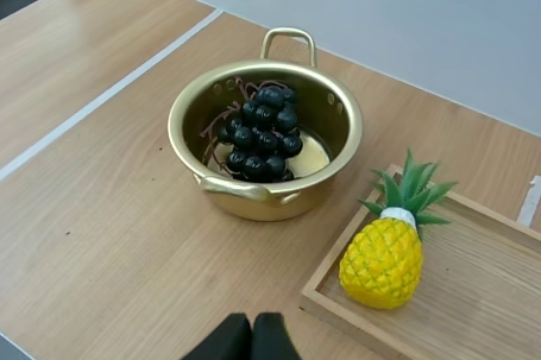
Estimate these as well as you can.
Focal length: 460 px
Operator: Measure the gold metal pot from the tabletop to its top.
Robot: It's 9.2 centimeters tall.
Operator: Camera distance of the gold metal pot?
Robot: It's roughly 44.3 centimeters from the lens.
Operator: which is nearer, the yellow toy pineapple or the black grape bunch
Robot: The yellow toy pineapple is the nearer one.
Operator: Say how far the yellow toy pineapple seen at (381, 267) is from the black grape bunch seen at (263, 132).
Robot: About 16.1 centimeters.
